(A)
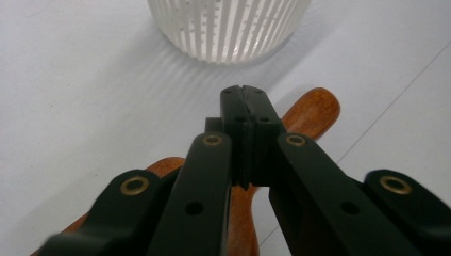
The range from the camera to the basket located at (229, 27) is 131 millimetres.
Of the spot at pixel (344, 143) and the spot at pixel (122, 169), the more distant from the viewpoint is the spot at pixel (344, 143).
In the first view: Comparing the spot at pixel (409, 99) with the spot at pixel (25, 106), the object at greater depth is the spot at pixel (409, 99).
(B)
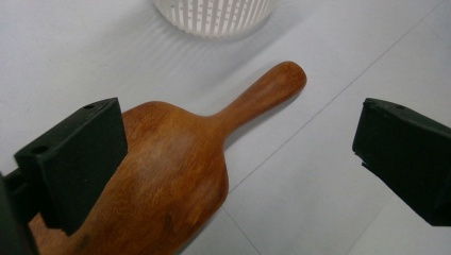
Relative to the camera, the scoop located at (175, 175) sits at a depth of 127 millimetres.
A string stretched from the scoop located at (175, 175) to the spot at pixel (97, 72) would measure 112 millimetres.
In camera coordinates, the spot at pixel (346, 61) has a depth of 223 millimetres.
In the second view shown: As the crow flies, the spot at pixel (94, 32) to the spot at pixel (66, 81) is 47 millimetres.
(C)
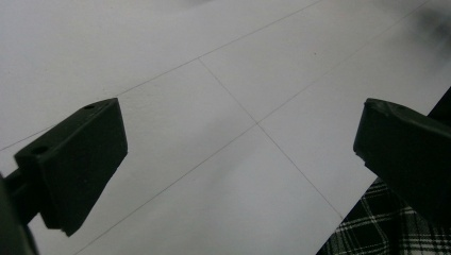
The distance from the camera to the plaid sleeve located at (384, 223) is 256 millimetres.
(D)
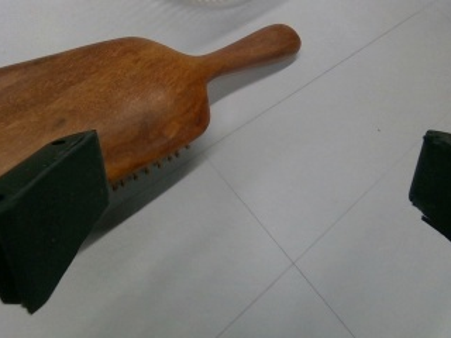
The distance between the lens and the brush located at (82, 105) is 154 millimetres.
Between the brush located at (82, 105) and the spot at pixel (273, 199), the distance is 124 millimetres.
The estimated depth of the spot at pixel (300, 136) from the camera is 223 millimetres.
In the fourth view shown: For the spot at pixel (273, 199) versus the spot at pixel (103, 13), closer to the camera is the spot at pixel (273, 199).
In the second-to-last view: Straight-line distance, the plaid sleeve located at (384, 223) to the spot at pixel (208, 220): 213 millimetres.
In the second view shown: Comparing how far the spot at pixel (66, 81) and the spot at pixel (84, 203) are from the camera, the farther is the spot at pixel (66, 81).
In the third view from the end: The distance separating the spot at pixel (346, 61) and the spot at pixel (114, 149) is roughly 224 millimetres.
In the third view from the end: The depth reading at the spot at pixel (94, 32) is 187 millimetres.
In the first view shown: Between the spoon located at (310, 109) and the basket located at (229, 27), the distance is 76 millimetres.
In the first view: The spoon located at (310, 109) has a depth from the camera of 157 millimetres.
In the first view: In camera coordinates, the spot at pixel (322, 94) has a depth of 163 millimetres.
